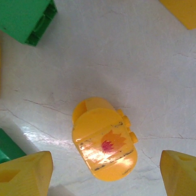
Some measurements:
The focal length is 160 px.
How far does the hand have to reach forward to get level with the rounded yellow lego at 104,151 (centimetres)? 2.0 centimetres
